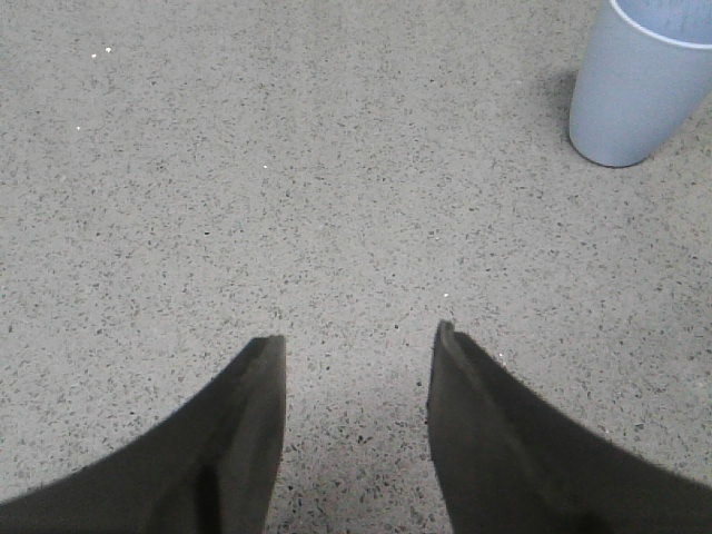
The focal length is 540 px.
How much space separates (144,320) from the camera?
302mm

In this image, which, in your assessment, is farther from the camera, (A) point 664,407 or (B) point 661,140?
(B) point 661,140

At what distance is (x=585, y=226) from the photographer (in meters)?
0.335

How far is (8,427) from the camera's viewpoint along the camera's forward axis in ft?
0.890

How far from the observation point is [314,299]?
309 millimetres

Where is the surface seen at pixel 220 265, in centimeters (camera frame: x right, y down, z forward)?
(-8.0, 1.4, 32.0)

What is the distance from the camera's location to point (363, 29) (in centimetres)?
43.6

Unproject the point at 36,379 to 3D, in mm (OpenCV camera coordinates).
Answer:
(-166, 71, 284)

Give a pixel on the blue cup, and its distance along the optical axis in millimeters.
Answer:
[640,83], 291 millimeters

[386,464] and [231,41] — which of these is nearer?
[386,464]

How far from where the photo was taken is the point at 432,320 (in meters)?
0.302

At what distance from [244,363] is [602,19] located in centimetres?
28.4

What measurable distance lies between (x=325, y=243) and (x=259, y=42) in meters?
0.193

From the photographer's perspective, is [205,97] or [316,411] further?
[205,97]

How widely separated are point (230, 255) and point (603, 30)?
24.1 cm

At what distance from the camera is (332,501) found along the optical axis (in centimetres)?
25.4

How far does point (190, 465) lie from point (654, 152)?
1.250ft

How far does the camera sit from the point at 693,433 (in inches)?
10.64
